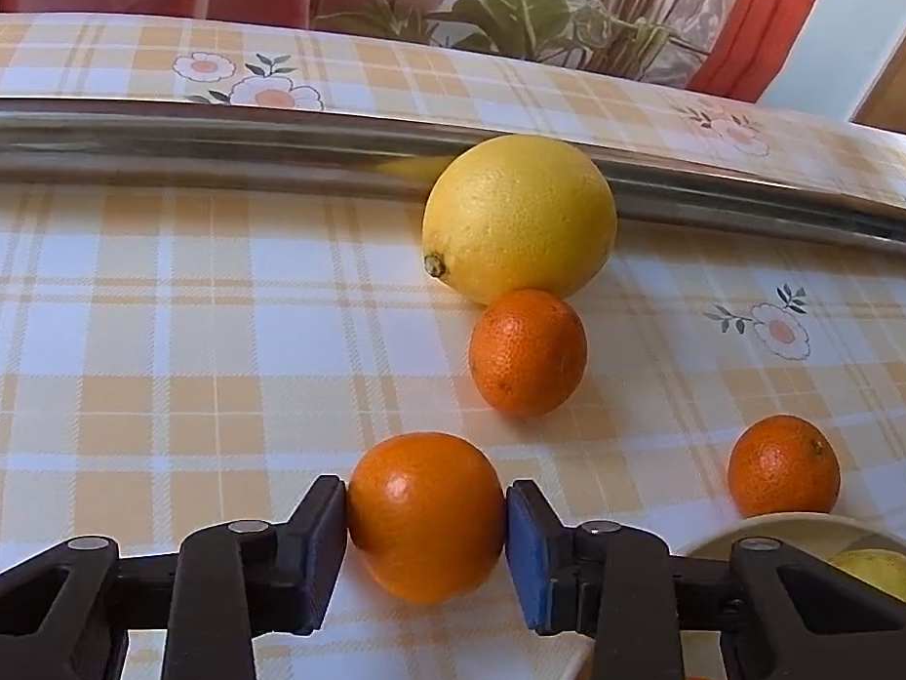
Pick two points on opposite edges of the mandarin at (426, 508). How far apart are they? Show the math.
Physical size ≈ 3.6 cm
Opposite edges: (426, 432), (426, 605)
Apparent size = 605 − 432 = 173 px
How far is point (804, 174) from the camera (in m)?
0.386
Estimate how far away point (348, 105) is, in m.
0.299
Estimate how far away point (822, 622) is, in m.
0.077
